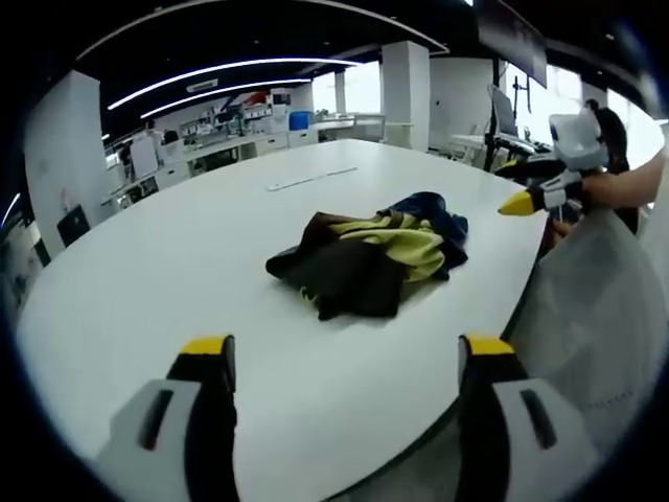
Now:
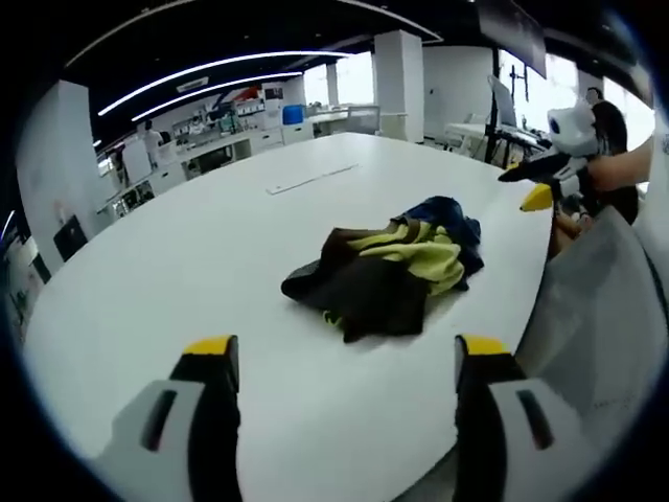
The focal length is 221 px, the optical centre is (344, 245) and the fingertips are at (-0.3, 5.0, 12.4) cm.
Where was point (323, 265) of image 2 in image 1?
[304, 245]
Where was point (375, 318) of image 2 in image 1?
[350, 297]
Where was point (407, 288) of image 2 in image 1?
[382, 270]
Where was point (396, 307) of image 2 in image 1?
[371, 288]
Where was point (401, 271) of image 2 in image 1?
[379, 254]
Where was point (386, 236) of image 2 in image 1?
[368, 224]
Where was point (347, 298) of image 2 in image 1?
[325, 277]
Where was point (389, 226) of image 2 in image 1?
[374, 217]
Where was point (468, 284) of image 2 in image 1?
[449, 275]
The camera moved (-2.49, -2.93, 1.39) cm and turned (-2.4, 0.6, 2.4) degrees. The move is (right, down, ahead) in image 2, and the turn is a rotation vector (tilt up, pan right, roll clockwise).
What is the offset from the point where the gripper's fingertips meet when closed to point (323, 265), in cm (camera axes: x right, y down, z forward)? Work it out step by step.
Match in image 1: (304, 245)
Lens distortion: small
Without the rotation = (304, 245) rotated by (2.4, -0.6, -2.4) degrees = (301, 237)
Disparity in y = 237 - 265 = -28 px
Pixels from centre = 237 - 245 = -8 px
Depth = (focal length · move down - pixels from centre · move ahead) / disparity = (221 · (-2.93) - (-8) · 1.39) / (-28) = (-647.53 - (-11.12)) / (-28) = -636.41 / (-28) = 22.7 cm
Right of the camera = (x - centre x) · depth / focal length = (323 - 344) · 22.7 / 221 = -2.2 cm
Down from the camera = (y - centre y) · depth / focal length = (265 - 245) · 22.7 / 221 = 2.1 cm
Offset = (right, down, depth) - fingertips = (-2.2, 2.1, 22.7) - (-0.3, 5.0, 12.4) = (-1.9, -2.9, 10.3) cm
Would the fingertips close on that exact spot? no
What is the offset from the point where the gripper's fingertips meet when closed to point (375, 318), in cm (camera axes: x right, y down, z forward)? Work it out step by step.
Match in image 1: (350, 297)
Lens distortion: too large to triangulate
Depth ≈ 21.0 cm
Right of the camera ≈ 3.1 cm
Down from the camera ≈ 7.2 cm
Offset = (right, down, depth) - fingertips = (3.1, 7.2, 21.0) - (-0.3, 5.0, 12.4) = (3.4, 2.2, 8.6) cm
Would the fingertips close on that exact spot? no
